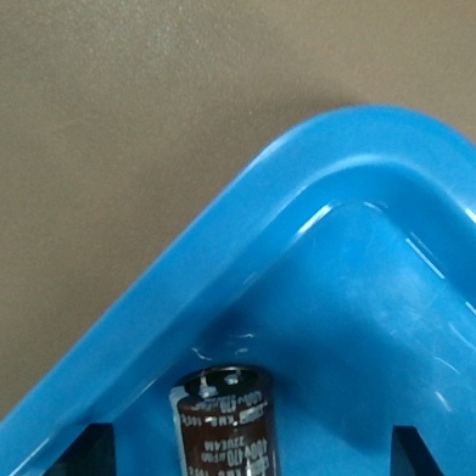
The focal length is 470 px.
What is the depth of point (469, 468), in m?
0.157
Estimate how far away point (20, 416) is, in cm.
12.6
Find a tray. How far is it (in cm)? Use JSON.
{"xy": [378, 135], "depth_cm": 10.8}
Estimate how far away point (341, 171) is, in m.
0.111
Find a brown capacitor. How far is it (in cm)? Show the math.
Position in the image: (231, 457)
Opposite edges: (183, 463), (276, 453)
Size in the image = √((276 − 183)² + (463 − 453)²) = 94 px
Actual size ≈ 2.6 cm
Depth = focal length × actual size ÷ size in the image = 470 × 2.6 ÷ 94 = 13.0 cm
